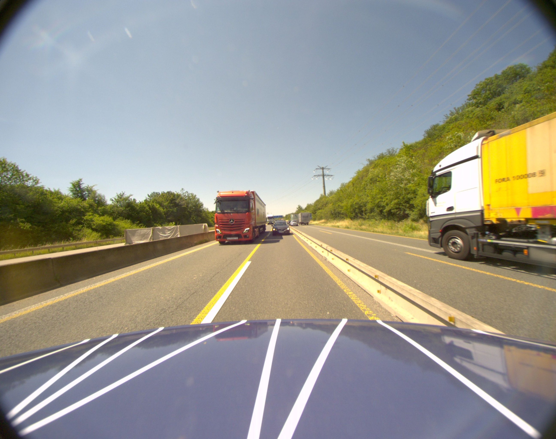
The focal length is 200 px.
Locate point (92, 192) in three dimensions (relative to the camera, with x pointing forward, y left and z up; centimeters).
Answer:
(3475, 3329, 514)

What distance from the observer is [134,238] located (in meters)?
25.4

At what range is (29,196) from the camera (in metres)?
26.3

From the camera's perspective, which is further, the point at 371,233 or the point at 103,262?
the point at 371,233

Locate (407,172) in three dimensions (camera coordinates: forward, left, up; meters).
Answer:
(19.87, -13.05, 5.03)

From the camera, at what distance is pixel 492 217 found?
533 centimetres

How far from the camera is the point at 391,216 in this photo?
22.6 meters

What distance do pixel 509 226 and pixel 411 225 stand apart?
11696 mm

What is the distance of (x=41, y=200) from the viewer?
83.0ft

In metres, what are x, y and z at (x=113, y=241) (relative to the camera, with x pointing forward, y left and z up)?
(28.12, 23.82, -2.80)

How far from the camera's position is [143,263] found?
840 cm

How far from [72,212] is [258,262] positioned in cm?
3726

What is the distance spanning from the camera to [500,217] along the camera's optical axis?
5084 millimetres

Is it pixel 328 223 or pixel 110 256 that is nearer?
pixel 110 256

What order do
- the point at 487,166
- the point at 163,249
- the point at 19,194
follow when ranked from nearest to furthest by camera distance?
1. the point at 487,166
2. the point at 163,249
3. the point at 19,194

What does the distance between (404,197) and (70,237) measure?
4214 cm

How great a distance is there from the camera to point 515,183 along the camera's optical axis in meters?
4.75

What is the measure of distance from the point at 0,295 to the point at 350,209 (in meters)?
35.6

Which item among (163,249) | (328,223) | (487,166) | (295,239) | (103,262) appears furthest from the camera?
(328,223)

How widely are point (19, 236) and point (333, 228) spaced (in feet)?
124

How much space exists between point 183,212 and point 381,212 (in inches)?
2163

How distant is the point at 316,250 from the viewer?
9.27 metres
